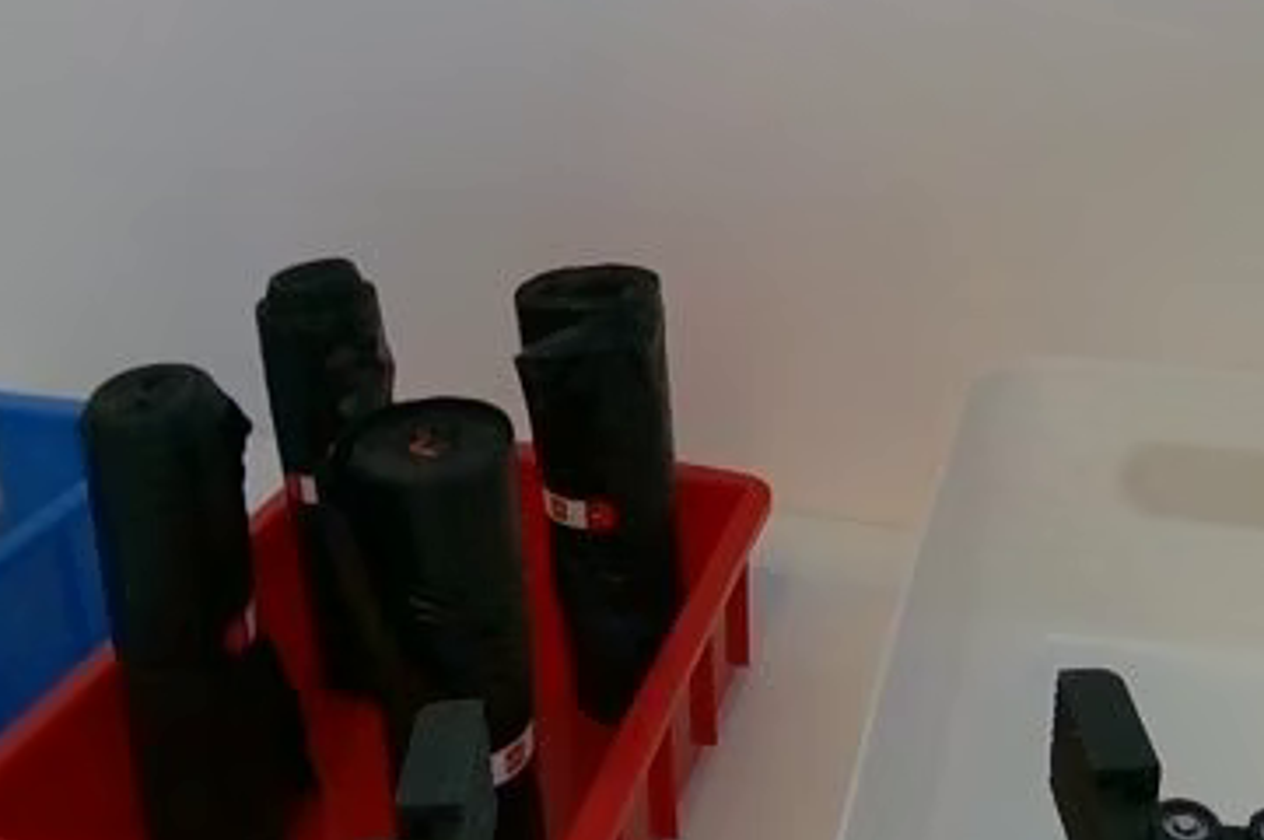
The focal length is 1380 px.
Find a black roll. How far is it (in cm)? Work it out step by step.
Pixel: (593, 330)
Edge pixels: (546, 497), (672, 487)
Size in pixels = √((672 − 546)² + (497 − 487)²) = 126 px
Physical size ≈ 4.1 cm
Distance from the camera = focal length × physical size / size in pixels = 1380 × 4.1 / 126 = 44.9 cm
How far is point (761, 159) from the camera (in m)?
0.562
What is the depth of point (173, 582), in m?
0.371
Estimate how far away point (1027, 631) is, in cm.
51.8
